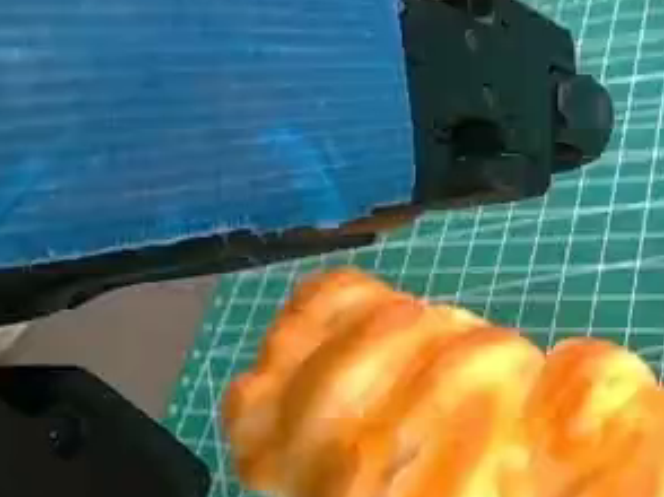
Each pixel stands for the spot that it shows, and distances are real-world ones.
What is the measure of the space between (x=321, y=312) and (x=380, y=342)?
0.061 ft

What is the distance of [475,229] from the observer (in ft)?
0.87

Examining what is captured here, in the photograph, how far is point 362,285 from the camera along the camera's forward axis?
197mm

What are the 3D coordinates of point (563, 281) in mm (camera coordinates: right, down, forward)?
(63, 9, 238)

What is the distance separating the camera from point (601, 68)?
0.929ft

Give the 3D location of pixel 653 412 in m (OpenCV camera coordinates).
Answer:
(0.061, 0.031, 0.160)

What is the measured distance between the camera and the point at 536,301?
0.781 feet

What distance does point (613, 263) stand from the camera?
234mm

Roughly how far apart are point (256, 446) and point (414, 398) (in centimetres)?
3.8

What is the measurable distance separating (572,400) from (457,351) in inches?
0.96

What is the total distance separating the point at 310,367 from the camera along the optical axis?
0.18 meters

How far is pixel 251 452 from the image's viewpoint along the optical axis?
188 mm

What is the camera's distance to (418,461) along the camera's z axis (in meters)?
0.17

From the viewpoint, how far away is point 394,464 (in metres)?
0.17

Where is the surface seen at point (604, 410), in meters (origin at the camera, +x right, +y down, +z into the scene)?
(0.051, 0.030, 0.162)
